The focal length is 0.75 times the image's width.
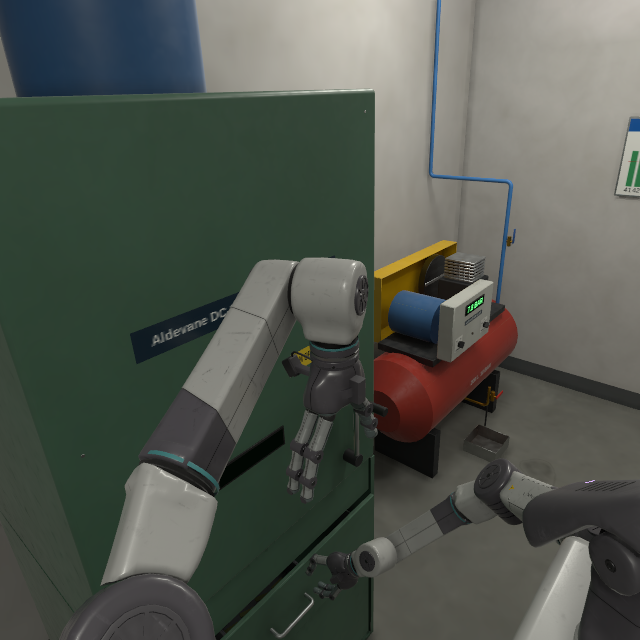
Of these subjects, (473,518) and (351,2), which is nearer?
(473,518)

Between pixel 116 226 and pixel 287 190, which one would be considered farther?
pixel 287 190

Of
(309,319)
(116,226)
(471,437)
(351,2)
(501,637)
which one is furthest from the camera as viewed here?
(471,437)

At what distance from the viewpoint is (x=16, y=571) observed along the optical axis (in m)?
1.731

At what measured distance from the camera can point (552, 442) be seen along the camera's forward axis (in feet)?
9.885

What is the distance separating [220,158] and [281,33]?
1.449m

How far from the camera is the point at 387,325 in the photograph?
2.896m

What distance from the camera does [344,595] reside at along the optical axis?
1734 millimetres

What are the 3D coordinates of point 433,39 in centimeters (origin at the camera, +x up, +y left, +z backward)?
(163.7, -66.2, -285.8)

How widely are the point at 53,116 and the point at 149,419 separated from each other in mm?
524

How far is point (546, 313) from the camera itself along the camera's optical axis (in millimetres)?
3475

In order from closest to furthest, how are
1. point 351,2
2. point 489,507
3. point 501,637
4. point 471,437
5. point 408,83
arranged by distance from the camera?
point 489,507, point 501,637, point 351,2, point 408,83, point 471,437

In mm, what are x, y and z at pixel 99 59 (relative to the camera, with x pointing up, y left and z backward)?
(485, 411, -913)

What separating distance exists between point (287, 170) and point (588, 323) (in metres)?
2.980

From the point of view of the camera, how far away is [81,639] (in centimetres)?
31.2

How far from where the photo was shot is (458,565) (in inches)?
88.79

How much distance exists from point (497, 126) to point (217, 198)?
115.59 inches

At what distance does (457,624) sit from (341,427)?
3.959 feet

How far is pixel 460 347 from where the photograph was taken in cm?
243.0

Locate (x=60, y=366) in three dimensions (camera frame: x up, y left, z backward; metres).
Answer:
(-0.072, 0.403, -0.761)

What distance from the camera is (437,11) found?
2.786 m

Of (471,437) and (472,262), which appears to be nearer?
(472,262)

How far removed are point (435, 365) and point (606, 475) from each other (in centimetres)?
119.5
